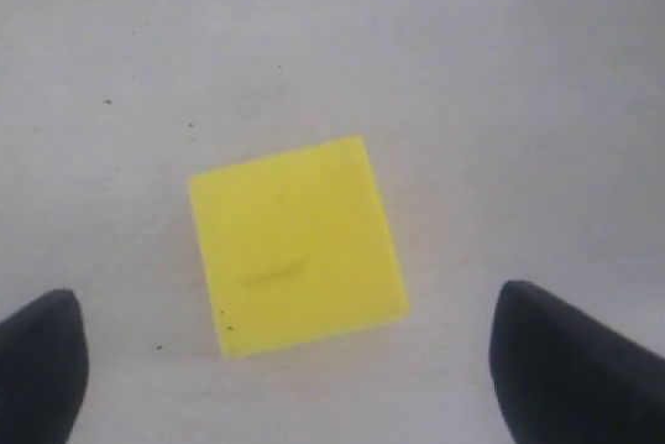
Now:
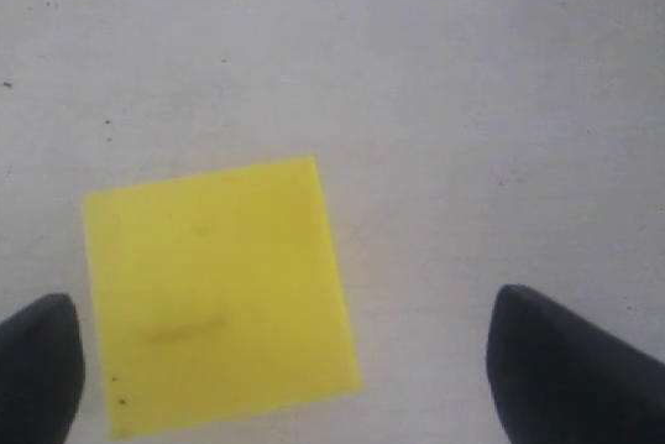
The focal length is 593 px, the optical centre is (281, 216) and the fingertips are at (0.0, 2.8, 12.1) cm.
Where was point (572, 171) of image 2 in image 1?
[586, 138]
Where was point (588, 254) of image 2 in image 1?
[602, 208]
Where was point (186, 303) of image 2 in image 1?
[273, 256]
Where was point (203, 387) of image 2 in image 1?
[289, 316]
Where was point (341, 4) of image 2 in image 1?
[375, 9]
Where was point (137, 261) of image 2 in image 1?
[234, 226]
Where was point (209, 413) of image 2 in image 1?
[295, 335]
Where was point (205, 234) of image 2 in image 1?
[283, 203]
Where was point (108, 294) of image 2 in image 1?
[214, 252]
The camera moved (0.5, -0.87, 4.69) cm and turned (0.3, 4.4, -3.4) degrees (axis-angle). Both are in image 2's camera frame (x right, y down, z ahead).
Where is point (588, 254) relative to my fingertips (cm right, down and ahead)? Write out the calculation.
Match in image 1: (602, 208)
Lens distortion: small
With the camera's turn undone = (602, 208) rotated by (-0.3, -4.4, 3.4) degrees = (545, 228)
Disparity in x = 545 - 588 = -43 px
Pixels from centre = 545 - 281 = 264 px
Depth = (focal length · move right - pixels from centre · move ahead) / disparity = (593 · 0.5 - 264 · 4.69) / (-43) = (296.5 - 1238.16) / (-43) = -941.66 / (-43) = 21.9 cm
Right of the camera = (x - centre x) · depth / focal length = (588 - 281) · 21.9 / 593 = 11.3 cm
Down from the camera = (y - centre y) · depth / focal length = (254 - 216) · 21.9 / 593 = 1.4 cm
From the fingertips = (right, down, depth) - fingertips = (11.3, 1.4, 21.9) - (0.0, 2.8, 12.1) = (11.3, -1.4, 9.8) cm
Would closing now pinch that exact spot? no
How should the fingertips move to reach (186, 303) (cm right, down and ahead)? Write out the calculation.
Match in image 1: (273, 256)
Lens distortion: small
With the camera's turn undone = (273, 256) rotated by (-0.3, -4.4, 3.4) degrees = (225, 257)
Disparity in y = 257 - 303 = -46 px
Pixels from centre = 257 - 216 = 41 px
Depth = (focal length · move down - pixels from centre · move ahead) / disparity = (593 · (-0.87) - 41 · 4.69) / (-46) = (-515.91 - 192.29) / (-46) = -708.2 / (-46) = 15.4 cm
Right of the camera = (x - centre x) · depth / focal length = (186 - 281) · 15.4 / 593 = -2.5 cm
Down from the camera = (y - centre y) · depth / focal length = (303 - 216) · 15.4 / 593 = 2.3 cm
From the fingertips = (right, down, depth) - fingertips = (-2.5, 2.3, 15.4) - (0.0, 2.8, 12.1) = (-2.5, -0.5, 3.3) cm
Would closing now pinch that exact spot? no
